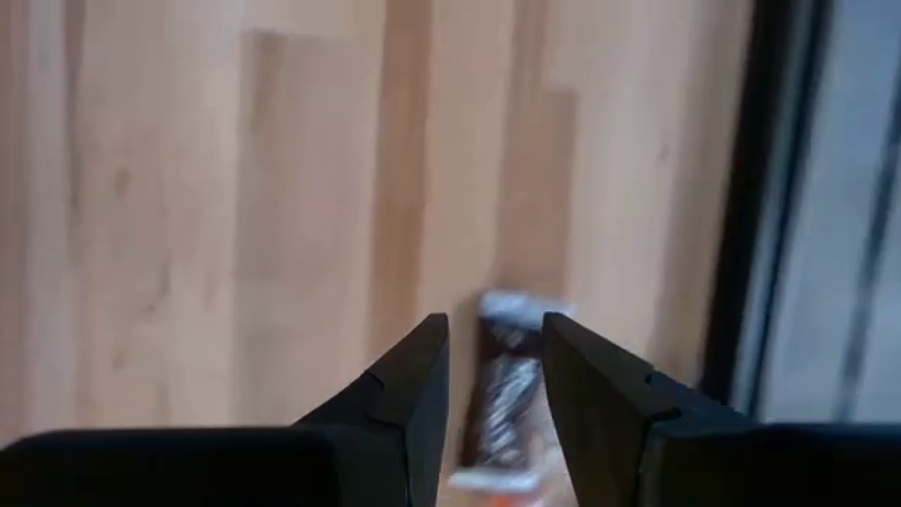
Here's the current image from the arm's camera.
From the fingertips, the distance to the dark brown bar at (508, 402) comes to seven centimetres.
